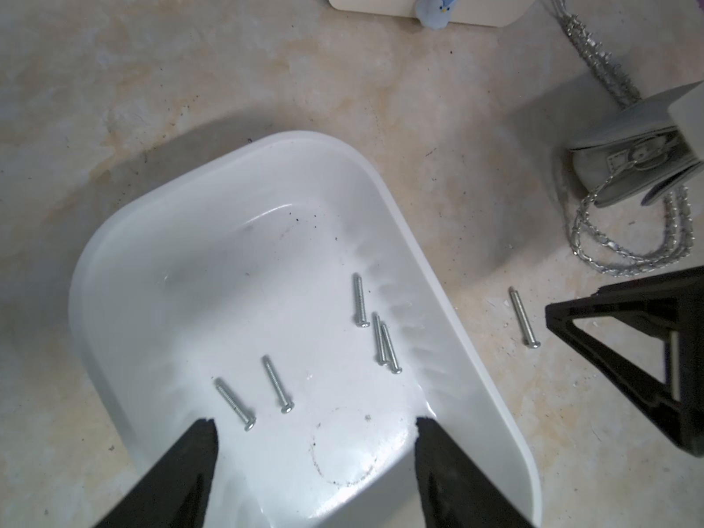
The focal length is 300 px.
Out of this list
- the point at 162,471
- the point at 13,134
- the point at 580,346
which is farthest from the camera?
the point at 13,134

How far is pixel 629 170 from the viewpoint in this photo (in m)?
0.244

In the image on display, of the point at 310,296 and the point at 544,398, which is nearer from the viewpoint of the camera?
the point at 310,296

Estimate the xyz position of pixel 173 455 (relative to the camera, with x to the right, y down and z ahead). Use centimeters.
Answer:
(-4.6, 4.6, 7.1)

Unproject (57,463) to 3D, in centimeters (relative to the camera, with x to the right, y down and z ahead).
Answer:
(-17.5, 11.1, 15.8)

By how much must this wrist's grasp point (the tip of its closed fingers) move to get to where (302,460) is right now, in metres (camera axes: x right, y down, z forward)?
(-0.024, 0.071, 0.097)

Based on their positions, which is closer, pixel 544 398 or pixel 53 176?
pixel 53 176

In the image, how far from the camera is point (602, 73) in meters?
0.307

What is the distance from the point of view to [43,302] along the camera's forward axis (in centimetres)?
16.6

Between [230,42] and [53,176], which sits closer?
[53,176]

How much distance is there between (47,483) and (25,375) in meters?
0.061

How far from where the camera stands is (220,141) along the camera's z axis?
20.7 cm

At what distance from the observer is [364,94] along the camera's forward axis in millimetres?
241

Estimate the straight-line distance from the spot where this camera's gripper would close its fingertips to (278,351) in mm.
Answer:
110

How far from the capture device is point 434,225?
24.0 cm

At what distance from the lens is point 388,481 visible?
20.4 cm

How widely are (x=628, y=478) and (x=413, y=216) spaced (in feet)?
0.849

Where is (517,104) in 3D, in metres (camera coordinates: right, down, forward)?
(0.146, -0.134, 0.279)

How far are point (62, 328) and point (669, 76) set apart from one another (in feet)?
1.858

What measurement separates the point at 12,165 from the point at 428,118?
0.986 ft

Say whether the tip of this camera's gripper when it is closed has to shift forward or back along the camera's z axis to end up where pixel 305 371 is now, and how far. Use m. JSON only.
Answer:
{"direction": "forward", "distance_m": 0.104}

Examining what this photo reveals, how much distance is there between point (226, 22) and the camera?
22.0 cm

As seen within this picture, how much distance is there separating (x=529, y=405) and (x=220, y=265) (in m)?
0.252

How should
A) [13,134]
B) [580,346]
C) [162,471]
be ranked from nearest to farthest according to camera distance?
[162,471]
[580,346]
[13,134]

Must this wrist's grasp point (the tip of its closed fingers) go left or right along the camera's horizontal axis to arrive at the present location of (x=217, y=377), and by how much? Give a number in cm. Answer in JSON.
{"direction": "left", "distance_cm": 7.9}

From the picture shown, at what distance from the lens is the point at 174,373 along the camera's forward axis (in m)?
0.176

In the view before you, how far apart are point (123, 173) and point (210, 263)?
83 millimetres
